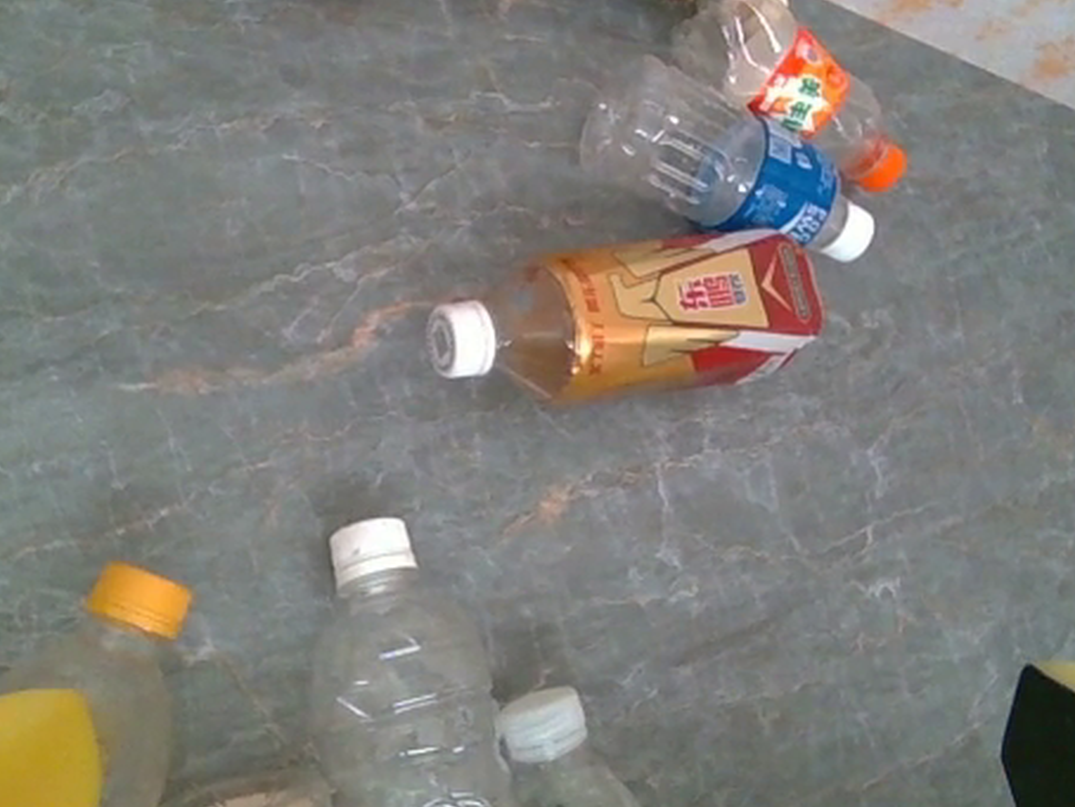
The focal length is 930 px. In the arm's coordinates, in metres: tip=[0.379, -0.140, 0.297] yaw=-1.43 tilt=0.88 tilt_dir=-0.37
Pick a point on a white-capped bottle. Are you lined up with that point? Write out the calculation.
White-capped bottle: at (666, 136)
Where the gripper would land if it went straight down: (168, 664)
Error right in the image ≈ 0.189 m
Error up in the image ≈ 0.230 m
Image right, in the arm's axes = (cos(yaw), sin(yaw)) = (cos(-1.43), sin(-1.43)) = (0.140, -0.990)
Image up, in the arm's axes = (-sin(yaw), cos(yaw)) = (0.990, 0.140)
Move = error right · image right + error up · image up = 0.189 · (0.140, -0.990) + 0.230 · (0.990, 0.140) = (0.254, -0.155) m
Target = tip + move = (0.379, -0.140) + (0.254, -0.155) = (0.633, -0.295) m
Distance to move = √(0.254² + (-0.155)²) = 0.298 m
Lined up (within 0.02 m)? 0.298 ≥ 0.02, so no
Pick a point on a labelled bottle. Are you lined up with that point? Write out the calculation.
Labelled bottle: at (401, 708)
Where the gripper would land if it went straight down: (168, 664)
Error right in the image ≈ 0.073 m
Error up in the image ≈ -0.014 m
Image right, in the arm's axes = (cos(yaw), sin(yaw)) = (cos(-1.43), sin(-1.43)) = (0.140, -0.990)
Image up, in the arm's axes = (-sin(yaw), cos(yaw)) = (0.990, 0.140)
Move = error right · image right + error up · image up = 0.073 · (0.140, -0.990) + (-0.014) · (0.990, 0.140) = (-0.004, -0.074) m
Target = tip + move = (0.379, -0.140) + (-0.004, -0.074) = (0.375, -0.214) m
Distance to move = √((-0.004)² + (-0.074)²) = 0.074 m
Lined up (within 0.02 m)? 0.074 ≥ 0.02, so no
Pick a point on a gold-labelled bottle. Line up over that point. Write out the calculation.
Gold-labelled bottle: at (713, 308)
Where the gripper would land if it went straight down: (168, 664)
Error right in the image ≈ 0.203 m
Error up in the image ≈ 0.145 m
Image right, in the arm's axes = (cos(yaw), sin(yaw)) = (cos(-1.43), sin(-1.43)) = (0.140, -0.990)
Image up, in the arm's axes = (-sin(yaw), cos(yaw)) = (0.990, 0.140)
Move = error right · image right + error up · image up = 0.203 · (0.140, -0.990) + 0.145 · (0.990, 0.140) = (0.172, -0.181) m
Target = tip + move = (0.379, -0.140) + (0.172, -0.181) = (0.551, -0.321) m
Distance to move = √(0.172² + (-0.181)²) = 0.250 m
Lined up before the move (within 0.02 m)? 0.250 ≥ 0.02, so no
